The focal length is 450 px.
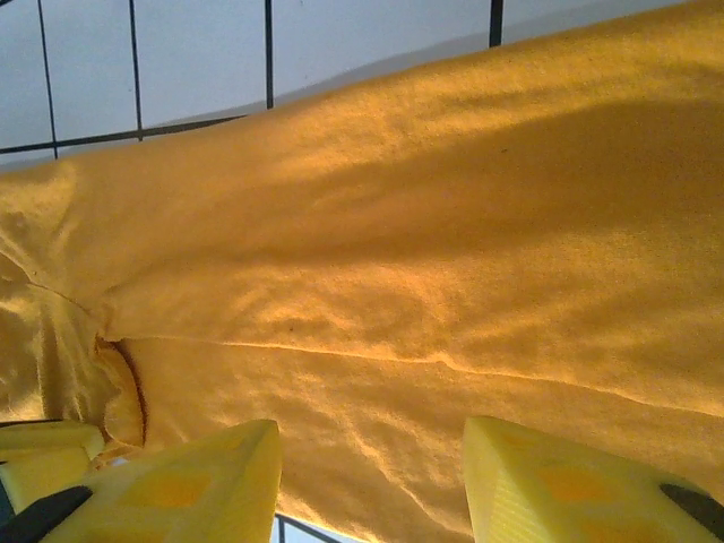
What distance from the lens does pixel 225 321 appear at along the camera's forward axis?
0.741ft

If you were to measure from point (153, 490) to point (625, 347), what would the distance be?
0.429 feet

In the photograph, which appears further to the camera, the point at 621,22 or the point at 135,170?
the point at 135,170

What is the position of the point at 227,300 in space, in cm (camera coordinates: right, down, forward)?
(-6.6, 1.2, 22.2)

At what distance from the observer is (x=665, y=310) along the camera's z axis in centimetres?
12.8

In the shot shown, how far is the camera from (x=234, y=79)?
207mm

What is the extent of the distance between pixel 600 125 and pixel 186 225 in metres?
0.20

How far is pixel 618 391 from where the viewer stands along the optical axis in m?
0.14

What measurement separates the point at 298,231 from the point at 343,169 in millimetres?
34

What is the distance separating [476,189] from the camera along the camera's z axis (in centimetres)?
15.2

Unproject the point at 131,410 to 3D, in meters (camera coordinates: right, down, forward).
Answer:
(-0.143, 0.083, 0.276)

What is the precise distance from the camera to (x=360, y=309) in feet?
0.59

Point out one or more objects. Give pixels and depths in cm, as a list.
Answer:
- cloth [453,226]: 15.7 cm

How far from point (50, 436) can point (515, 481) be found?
30.4 cm

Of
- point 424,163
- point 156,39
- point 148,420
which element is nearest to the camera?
point 424,163

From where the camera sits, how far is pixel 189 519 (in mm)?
57

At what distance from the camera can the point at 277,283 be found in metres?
0.20

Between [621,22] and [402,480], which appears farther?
[402,480]
